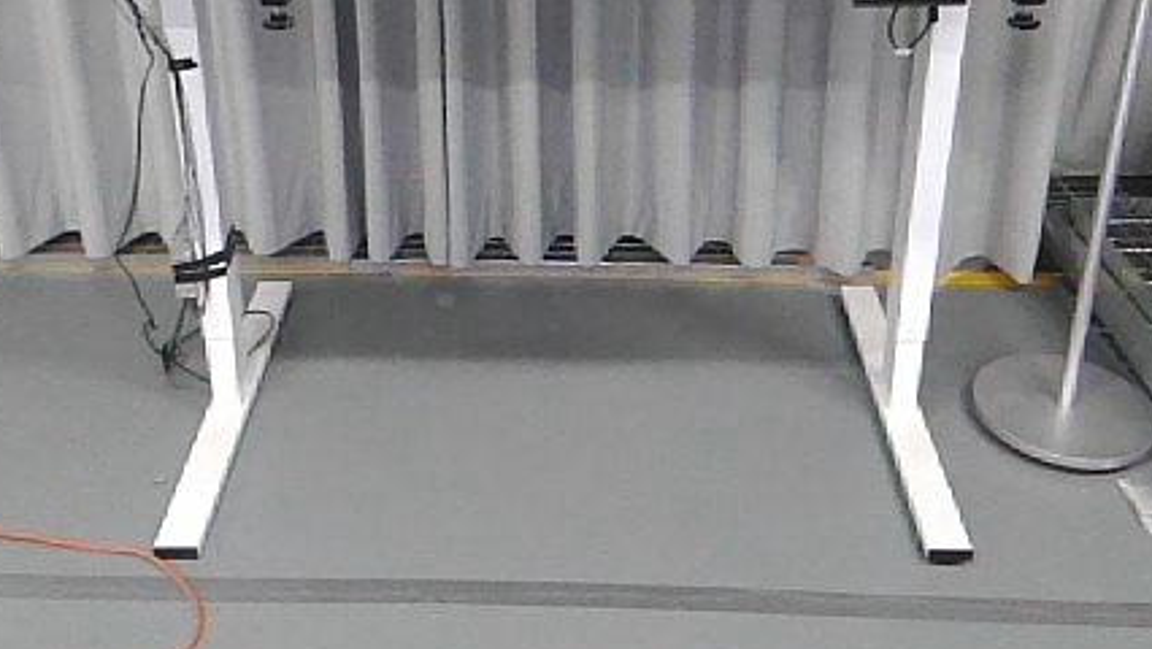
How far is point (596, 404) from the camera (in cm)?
213.8
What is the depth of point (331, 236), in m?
2.470
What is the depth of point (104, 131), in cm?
240.1
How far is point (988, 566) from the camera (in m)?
1.854
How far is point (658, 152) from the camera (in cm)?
236.8
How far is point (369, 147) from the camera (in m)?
2.386
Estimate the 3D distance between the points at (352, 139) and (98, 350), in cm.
56.6
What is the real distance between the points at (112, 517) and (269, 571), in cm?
28.4
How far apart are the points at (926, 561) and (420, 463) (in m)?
0.745
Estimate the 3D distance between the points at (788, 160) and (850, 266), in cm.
22.4
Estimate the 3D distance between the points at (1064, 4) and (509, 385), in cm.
112.0
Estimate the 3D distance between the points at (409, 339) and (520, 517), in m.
0.480
